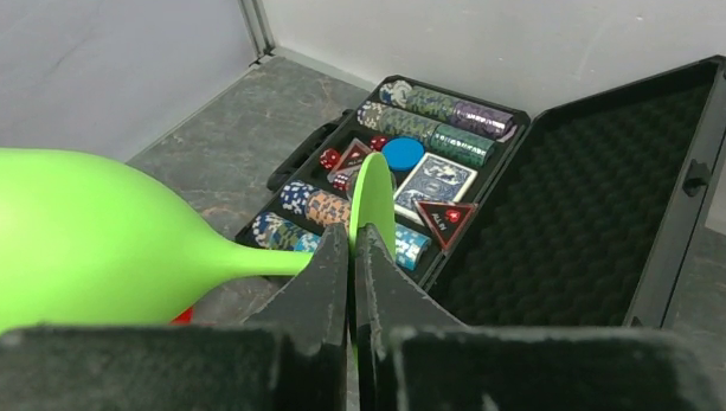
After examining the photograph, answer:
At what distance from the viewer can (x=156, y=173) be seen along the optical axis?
723 mm

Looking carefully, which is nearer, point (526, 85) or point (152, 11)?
point (526, 85)

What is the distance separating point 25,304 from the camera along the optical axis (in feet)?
0.508

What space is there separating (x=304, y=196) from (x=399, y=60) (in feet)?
0.935

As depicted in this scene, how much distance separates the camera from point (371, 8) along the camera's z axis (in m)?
0.703

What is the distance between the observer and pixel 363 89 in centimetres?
78.2

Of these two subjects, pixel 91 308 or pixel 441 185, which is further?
pixel 441 185

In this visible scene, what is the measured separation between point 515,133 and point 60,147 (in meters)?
0.638

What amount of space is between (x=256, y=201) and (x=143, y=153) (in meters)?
0.223

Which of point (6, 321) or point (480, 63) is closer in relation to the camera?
point (6, 321)

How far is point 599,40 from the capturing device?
52.3 centimetres

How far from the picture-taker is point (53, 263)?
155 millimetres

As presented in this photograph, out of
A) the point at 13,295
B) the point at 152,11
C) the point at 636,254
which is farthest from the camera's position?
the point at 152,11

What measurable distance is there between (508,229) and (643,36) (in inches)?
9.06

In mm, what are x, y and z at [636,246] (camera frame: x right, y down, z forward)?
(196, 29, 369)

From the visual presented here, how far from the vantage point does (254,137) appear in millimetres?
742

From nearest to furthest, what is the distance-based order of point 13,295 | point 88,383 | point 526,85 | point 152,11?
point 88,383, point 13,295, point 526,85, point 152,11

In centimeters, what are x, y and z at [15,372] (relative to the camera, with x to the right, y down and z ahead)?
(-2.2, 1.1, 3.3)

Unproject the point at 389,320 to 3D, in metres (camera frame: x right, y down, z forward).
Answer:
(0.004, 0.018, 0.082)

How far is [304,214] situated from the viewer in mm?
560

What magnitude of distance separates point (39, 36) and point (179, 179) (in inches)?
10.09

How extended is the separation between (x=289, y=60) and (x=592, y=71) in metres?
0.499

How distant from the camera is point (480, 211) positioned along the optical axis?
1.741 ft
